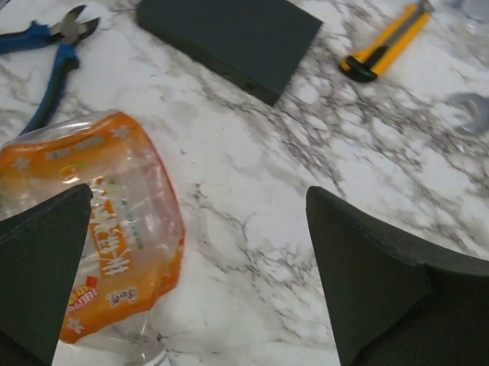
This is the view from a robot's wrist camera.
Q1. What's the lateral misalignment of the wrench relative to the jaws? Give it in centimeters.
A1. Right 30.2 centimeters.

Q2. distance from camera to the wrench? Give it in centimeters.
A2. Around 38.7 centimeters.

